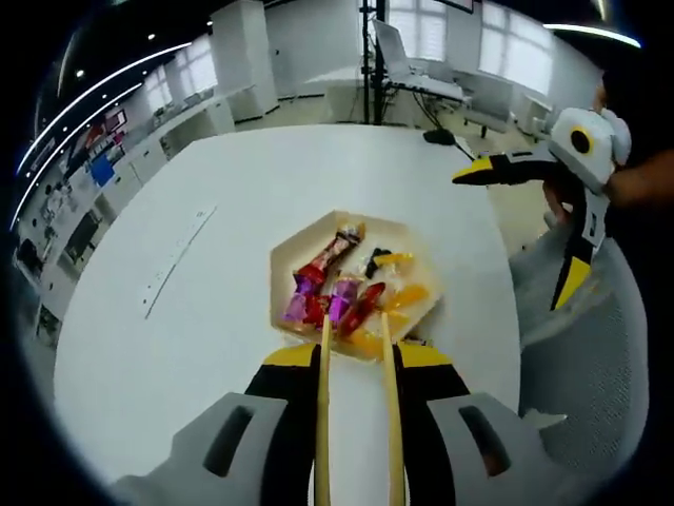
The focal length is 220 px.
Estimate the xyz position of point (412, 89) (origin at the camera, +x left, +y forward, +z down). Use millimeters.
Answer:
(-186, 556, -511)

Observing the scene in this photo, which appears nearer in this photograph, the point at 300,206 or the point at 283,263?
the point at 283,263

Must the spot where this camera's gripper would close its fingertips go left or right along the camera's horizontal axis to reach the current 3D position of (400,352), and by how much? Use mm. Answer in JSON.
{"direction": "right", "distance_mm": 24}

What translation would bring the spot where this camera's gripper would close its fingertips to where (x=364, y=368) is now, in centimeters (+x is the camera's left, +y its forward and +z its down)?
(-1.5, 9.6, 7.9)

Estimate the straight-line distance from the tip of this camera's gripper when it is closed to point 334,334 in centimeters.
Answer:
9.2

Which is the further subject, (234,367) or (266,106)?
(266,106)

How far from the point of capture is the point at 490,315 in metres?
0.244

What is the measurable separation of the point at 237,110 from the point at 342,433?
464.4cm

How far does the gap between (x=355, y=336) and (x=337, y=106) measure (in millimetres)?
2318

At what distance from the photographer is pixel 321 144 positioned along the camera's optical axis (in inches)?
22.09

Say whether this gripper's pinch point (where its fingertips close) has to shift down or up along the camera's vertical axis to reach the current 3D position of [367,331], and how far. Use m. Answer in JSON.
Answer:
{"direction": "down", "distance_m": 0.031}

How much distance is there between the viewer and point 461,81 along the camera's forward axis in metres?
2.757

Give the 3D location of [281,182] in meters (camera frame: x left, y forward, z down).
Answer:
(0.156, 0.451, -0.145)

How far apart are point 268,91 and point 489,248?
15.198 feet

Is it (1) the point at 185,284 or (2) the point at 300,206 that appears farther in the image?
(2) the point at 300,206

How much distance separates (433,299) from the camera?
23.6 cm

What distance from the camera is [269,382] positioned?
71mm

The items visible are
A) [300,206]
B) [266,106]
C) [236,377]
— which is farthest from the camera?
[266,106]

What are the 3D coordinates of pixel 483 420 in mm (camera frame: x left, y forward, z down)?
(-40, 44, 52)

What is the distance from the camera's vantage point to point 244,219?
0.382 meters

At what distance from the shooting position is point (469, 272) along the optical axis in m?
0.289

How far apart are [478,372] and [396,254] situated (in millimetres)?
183

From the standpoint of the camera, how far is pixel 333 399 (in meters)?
0.199

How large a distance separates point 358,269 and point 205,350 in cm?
24.2

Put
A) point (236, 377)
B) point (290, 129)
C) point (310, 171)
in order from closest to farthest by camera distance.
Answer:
1. point (236, 377)
2. point (310, 171)
3. point (290, 129)

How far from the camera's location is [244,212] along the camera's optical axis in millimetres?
397

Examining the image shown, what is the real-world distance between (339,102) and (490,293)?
7.359 feet
